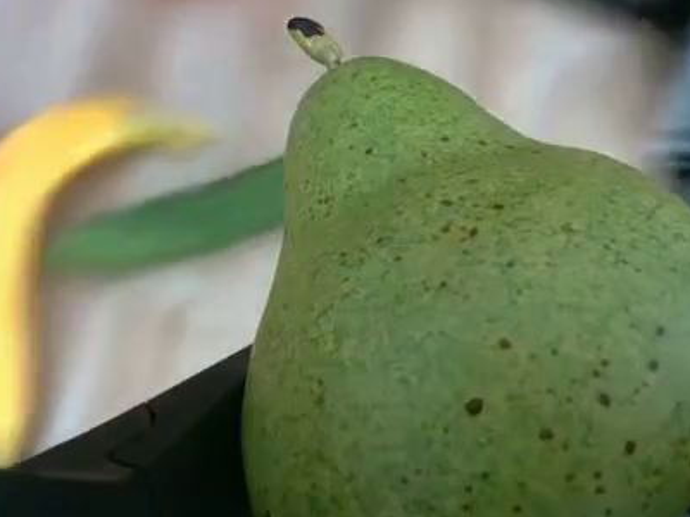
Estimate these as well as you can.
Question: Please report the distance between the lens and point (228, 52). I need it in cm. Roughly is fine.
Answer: Depth: 38 centimetres.

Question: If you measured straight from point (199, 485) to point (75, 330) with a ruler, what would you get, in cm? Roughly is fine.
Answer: roughly 27 centimetres

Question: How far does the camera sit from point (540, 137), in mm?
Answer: Around 423 millimetres.

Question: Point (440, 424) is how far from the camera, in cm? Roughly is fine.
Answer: The depth is 6 centimetres.

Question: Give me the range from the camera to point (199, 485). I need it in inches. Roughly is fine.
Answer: Point (199, 485) sits about 3 inches away.

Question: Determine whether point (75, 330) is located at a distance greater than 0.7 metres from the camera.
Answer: No.

